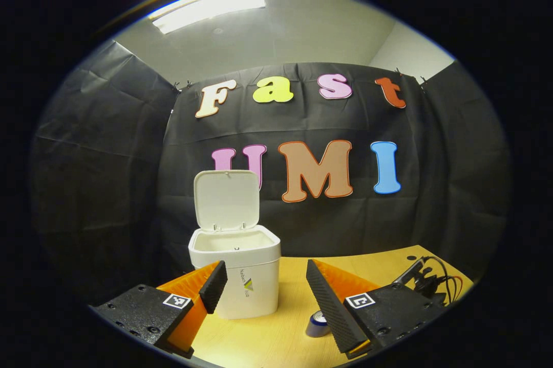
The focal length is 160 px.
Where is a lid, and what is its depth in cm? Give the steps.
Pixel: (226, 188)
Endpoints: (194, 201), (258, 199)
Apparent size = sqrt((258 - 194)**2 + (201 - 199)**2) = 64 px
Real size ~ 18.2 cm
Distance from the camera = focal length * real size / apparent size = 160 * 18.2 / 64 = 45.5 cm
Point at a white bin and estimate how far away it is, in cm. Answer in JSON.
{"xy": [233, 240], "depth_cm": 43.4}
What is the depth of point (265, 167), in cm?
74.6
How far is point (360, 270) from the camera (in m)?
0.484
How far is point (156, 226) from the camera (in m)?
0.823
